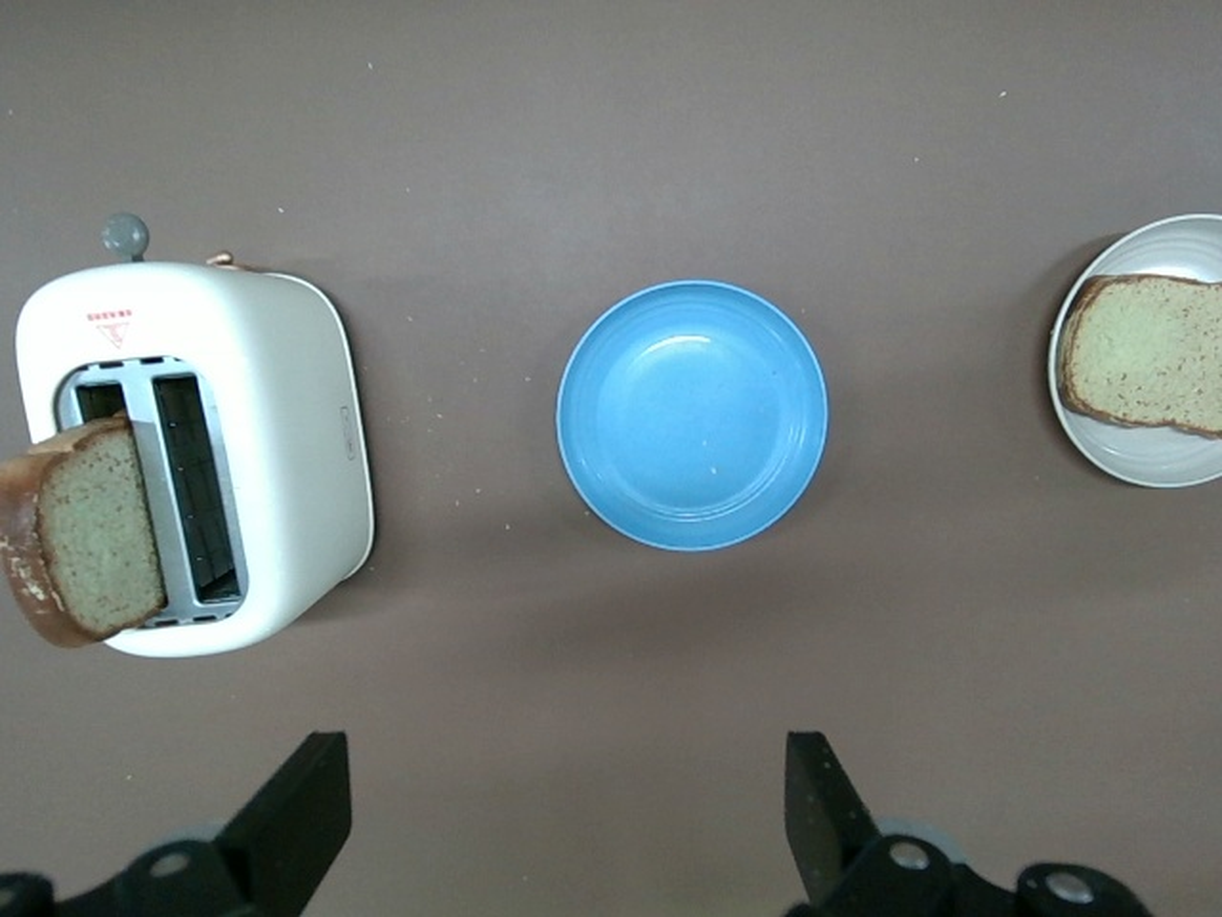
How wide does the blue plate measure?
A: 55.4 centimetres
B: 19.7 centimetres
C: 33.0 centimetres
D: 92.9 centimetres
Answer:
B: 19.7 centimetres
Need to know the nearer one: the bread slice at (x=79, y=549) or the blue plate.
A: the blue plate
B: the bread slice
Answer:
B: the bread slice
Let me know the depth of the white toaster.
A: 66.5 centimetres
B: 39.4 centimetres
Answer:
B: 39.4 centimetres
